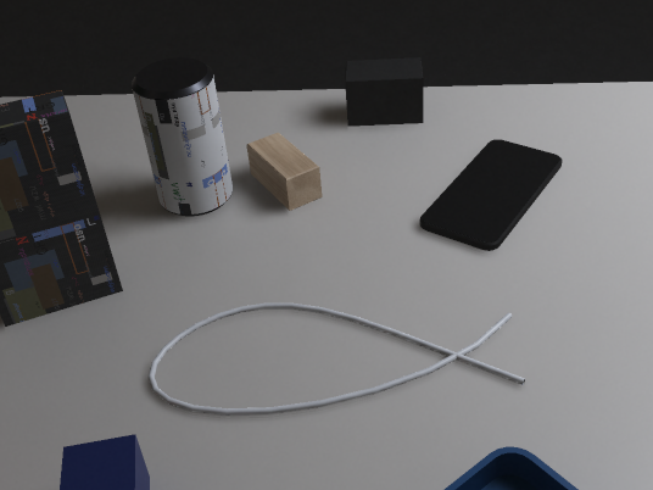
Q1. So how far away from us is the can near (183, 135) in this picture? Measure in mm.
A1. 684mm

Q2. I want the one farther from the camera, point (623, 296) or the phone near (491, 194).
A2. The phone near (491, 194)

Q3. How far is point (394, 88) from me, looking through this camera? Measure in mm.
A3. 808mm

Q4. between point (89, 154) and point (197, 94) which is further from camera
A4. Point (89, 154)

Q5. I want to know how far the can near (183, 135) is from point (197, 94). Measure in mm.
A5. 37mm

